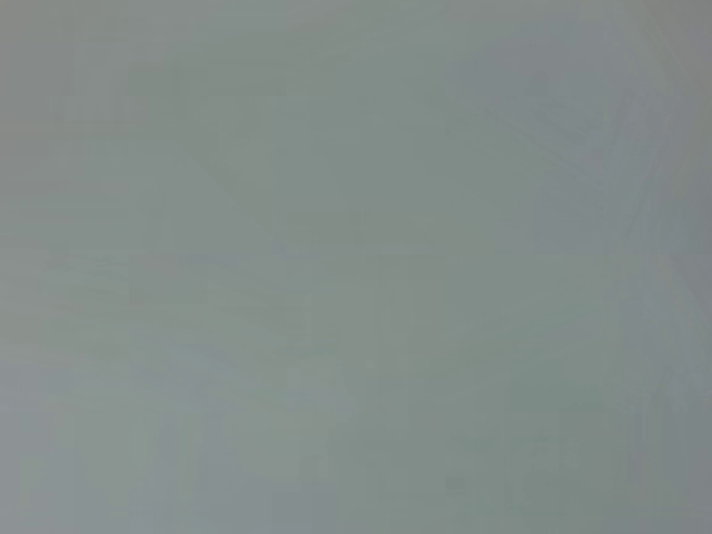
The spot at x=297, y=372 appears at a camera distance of 20.5 cm.
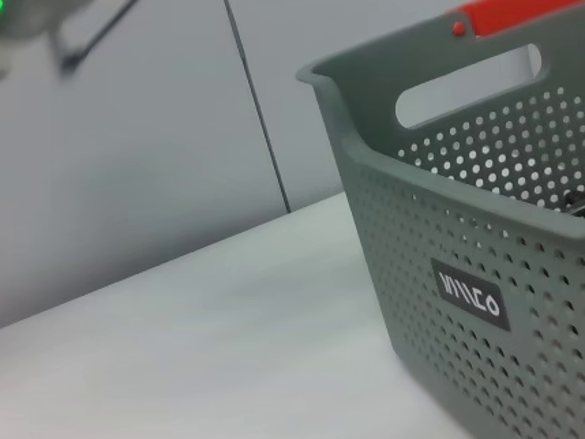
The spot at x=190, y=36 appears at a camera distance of 81.1 cm.
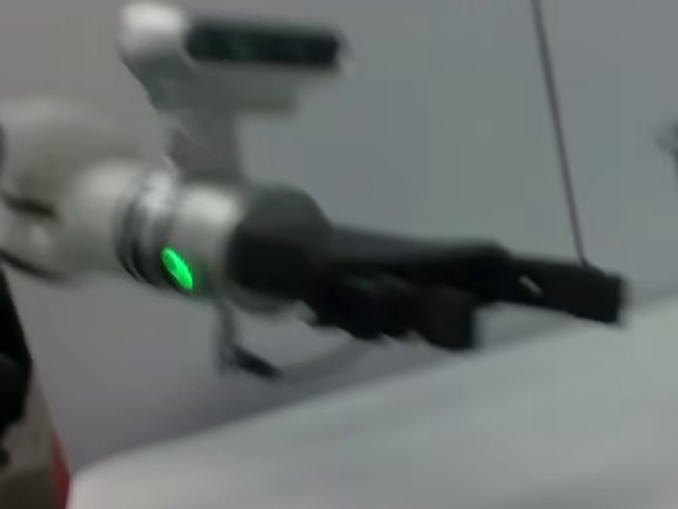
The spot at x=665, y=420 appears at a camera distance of 69.3 cm.
